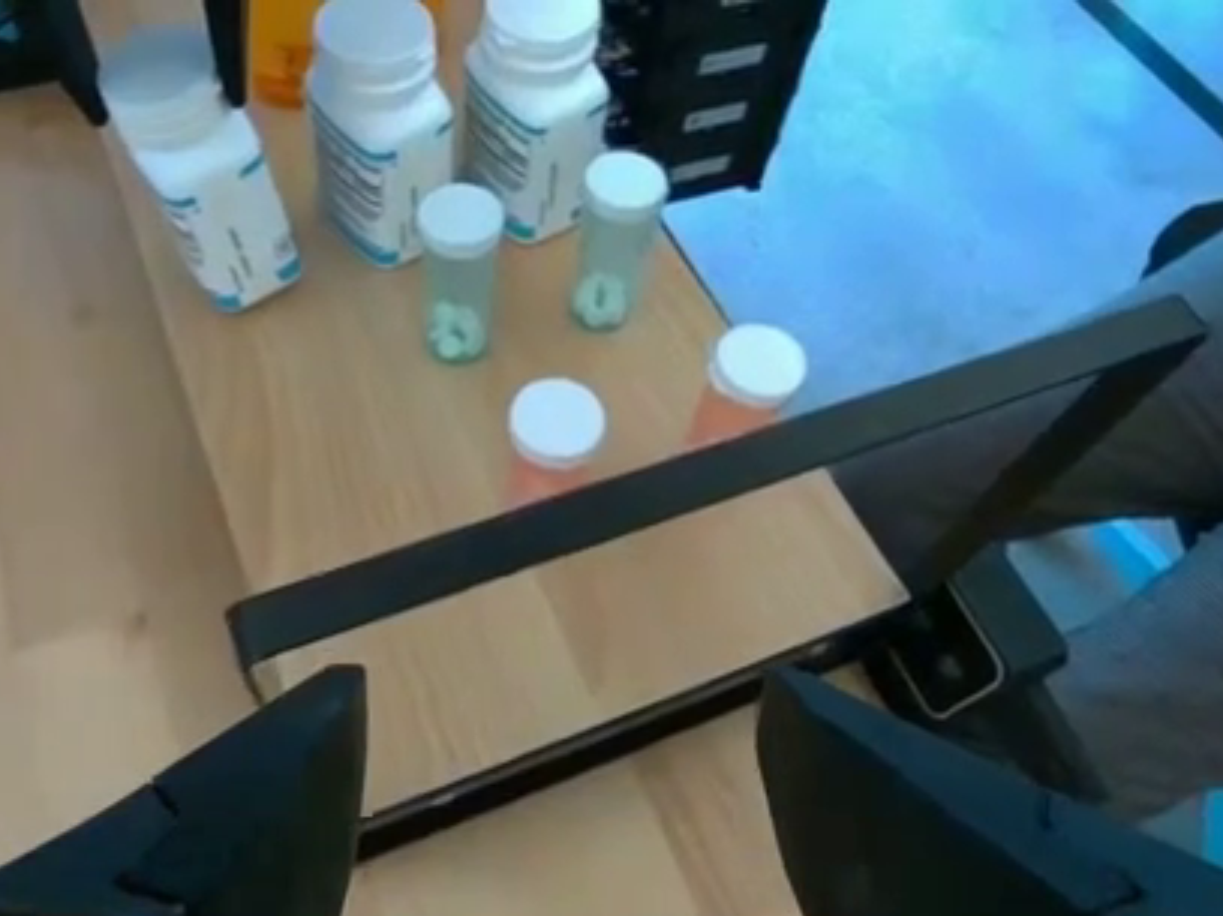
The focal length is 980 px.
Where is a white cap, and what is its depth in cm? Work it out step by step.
Position in the image: (560, 421)
Edges: (509, 423), (605, 423)
Size in pixels = 605 - 509 = 96 px
Actual size ≈ 2.6 cm
Distance = focal length · actual size / size in pixels = 980 · 2.6 / 96 = 26.5 cm
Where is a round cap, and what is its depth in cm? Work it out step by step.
Position in the image: (458, 214)
Edges: (419, 220), (503, 220)
Size in pixels = 503 - 419 = 84 px
Actual size ≈ 2.6 cm
Distance = focal length · actual size / size in pixels = 980 · 2.6 / 84 = 30.3 cm
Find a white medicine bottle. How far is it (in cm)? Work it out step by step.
Position in the image: (539, 91)
Edges: (467, 121), (602, 121)
Size in pixels = 602 - 467 = 135 px
Actual size ≈ 4.8 cm
Distance = focal length · actual size / size in pixels = 980 · 4.8 / 135 = 34.8 cm
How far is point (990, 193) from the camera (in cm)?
161.7
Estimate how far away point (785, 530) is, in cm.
32.1
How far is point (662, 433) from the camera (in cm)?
33.9
